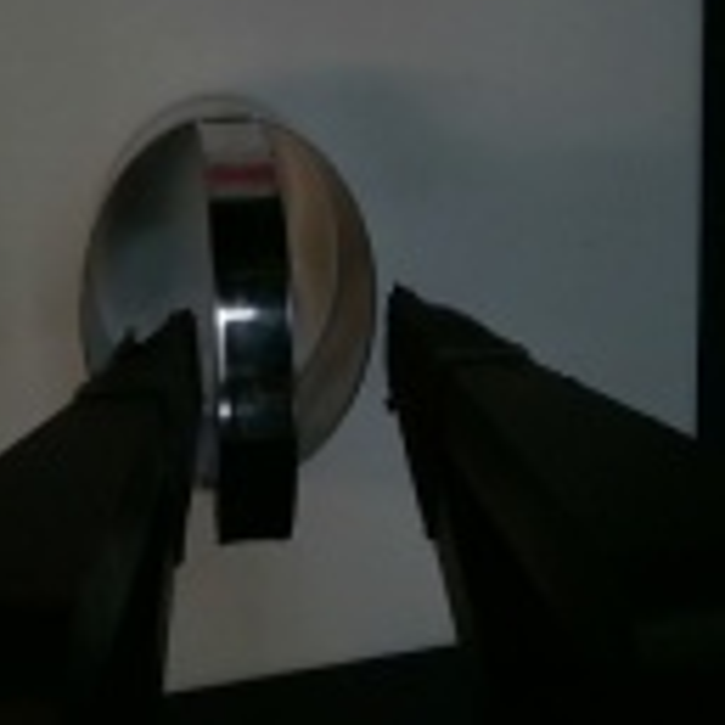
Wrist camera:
Order the spot at <47, 70> and the spot at <682, 193> by distance to the camera: which is closest? Looking at the spot at <47, 70> and the spot at <682, 193>, what sits nearer the lens is the spot at <47, 70>.
Order the spot at <542, 227> and the spot at <587, 452> by distance to the camera: which is closest? Looking at the spot at <542, 227> and the spot at <587, 452>, what sits nearer the lens is the spot at <587, 452>.
Say the depth of the spot at <458, 165>. (in centimeters) Measured from the camera, the spot at <458, 165> is 20.2cm away.
What is the depth value of the spot at <109, 64>? (in centimeters) From the look of it, the spot at <109, 64> is 17.6cm from the camera.
Checking: how far is the spot at <177, 103> from my camera right now? (in centimeters) The distance between the lens and the spot at <177, 103> is 18.2cm.
